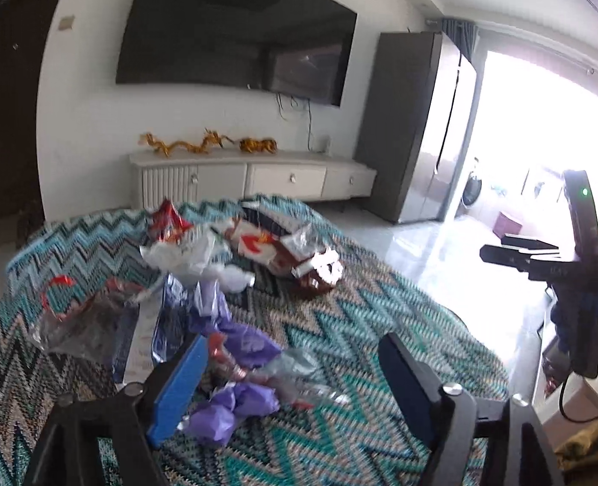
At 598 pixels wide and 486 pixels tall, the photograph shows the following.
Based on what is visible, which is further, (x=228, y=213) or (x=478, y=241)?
(x=478, y=241)

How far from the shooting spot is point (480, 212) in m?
3.398

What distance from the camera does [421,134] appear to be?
1.741m

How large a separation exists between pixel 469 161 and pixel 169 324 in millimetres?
3144

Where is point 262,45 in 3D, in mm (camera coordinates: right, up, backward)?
(-215, 1226, -1274)

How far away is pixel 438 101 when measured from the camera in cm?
165.2

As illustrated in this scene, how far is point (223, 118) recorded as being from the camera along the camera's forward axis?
1.431 m

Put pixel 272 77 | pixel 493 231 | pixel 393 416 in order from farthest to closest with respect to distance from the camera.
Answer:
pixel 493 231
pixel 272 77
pixel 393 416

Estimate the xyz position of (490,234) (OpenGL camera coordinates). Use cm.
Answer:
(269.3, 18.0, -296.8)

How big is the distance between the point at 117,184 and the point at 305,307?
144.7 centimetres

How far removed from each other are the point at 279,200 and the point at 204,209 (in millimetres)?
185

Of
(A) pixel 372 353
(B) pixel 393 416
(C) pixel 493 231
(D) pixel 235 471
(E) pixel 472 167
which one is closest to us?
(D) pixel 235 471

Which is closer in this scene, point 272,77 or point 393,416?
point 393,416

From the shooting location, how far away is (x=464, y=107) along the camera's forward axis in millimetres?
1932

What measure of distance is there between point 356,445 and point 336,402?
1.67 inches

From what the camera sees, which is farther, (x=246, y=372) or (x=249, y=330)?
(x=249, y=330)

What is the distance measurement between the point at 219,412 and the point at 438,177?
256.7 centimetres

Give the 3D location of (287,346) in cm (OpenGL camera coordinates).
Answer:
(-1.1, -10.0, -24.2)

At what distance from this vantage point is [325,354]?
9.53 inches

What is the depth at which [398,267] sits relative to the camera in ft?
4.791

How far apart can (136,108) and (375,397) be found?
1.550 meters

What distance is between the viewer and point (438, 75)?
4.946 ft

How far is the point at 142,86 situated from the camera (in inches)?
40.56
